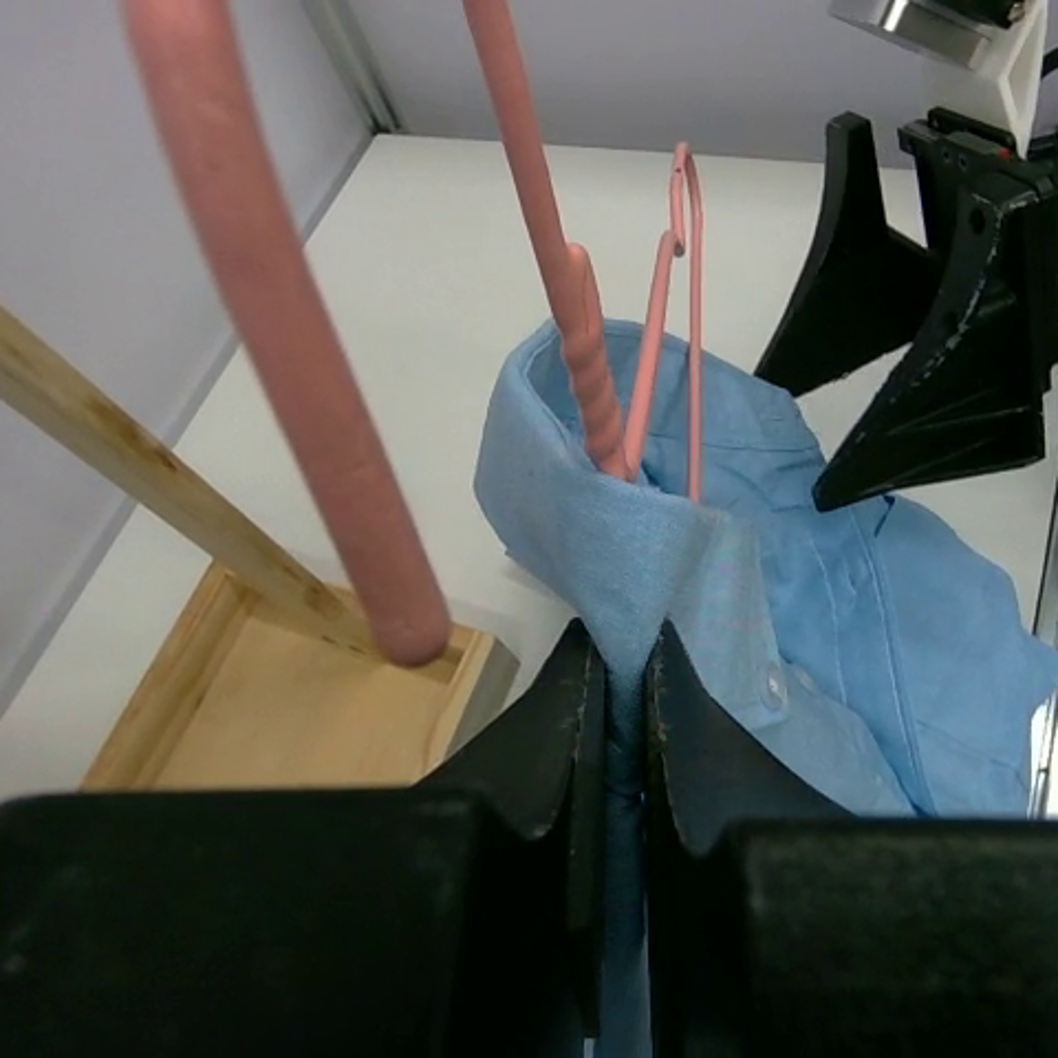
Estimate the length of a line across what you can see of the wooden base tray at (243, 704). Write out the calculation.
Real size ≈ 25.8 cm
Edge pixels: (144, 678), (514, 671)
Apparent size = √((514 − 144)² + (678 − 671)²) = 370 px
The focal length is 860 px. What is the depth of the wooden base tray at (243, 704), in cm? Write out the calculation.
Distance from the camera = focal length × real size / apparent size = 860 × 25.8 / 370 = 60.0 cm
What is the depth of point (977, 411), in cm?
29.6
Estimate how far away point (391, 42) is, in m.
0.86
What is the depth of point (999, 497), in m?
0.58
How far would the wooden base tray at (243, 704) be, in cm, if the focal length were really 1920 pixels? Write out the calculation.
Distance from the camera = focal length × real size / apparent size = 1920 × 25.8 / 370 = 133.9 cm
